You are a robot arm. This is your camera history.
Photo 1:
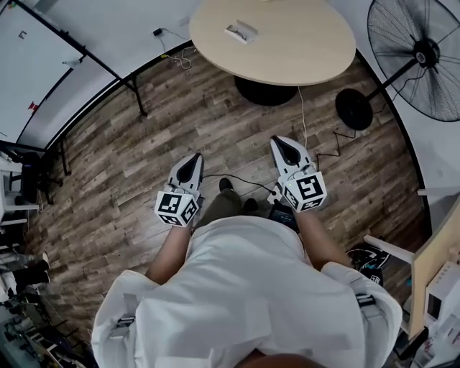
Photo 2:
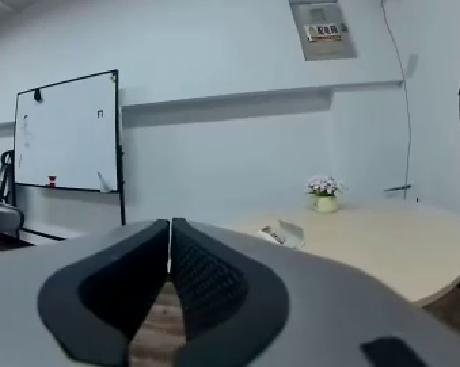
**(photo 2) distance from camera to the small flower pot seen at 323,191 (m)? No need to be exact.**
approx. 1.0 m

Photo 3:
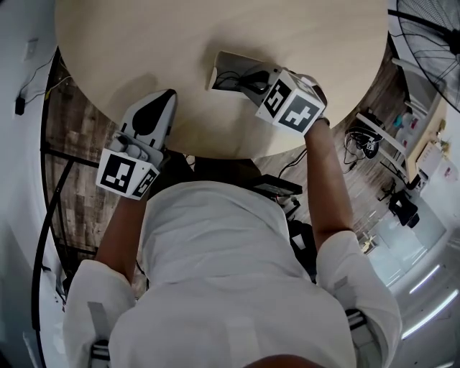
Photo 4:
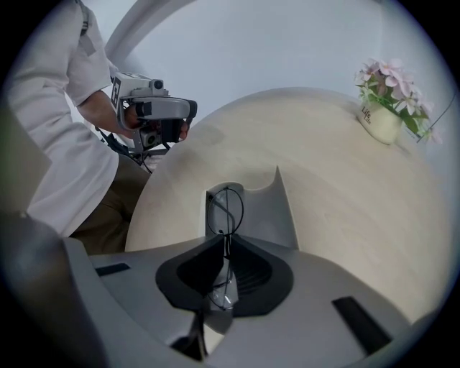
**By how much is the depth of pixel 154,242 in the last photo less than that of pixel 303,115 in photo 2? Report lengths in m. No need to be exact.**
1.4 m

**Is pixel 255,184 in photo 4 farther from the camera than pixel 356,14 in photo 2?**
no

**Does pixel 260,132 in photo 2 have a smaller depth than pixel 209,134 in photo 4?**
no

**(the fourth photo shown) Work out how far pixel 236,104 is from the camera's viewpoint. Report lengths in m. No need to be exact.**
approx. 0.3 m

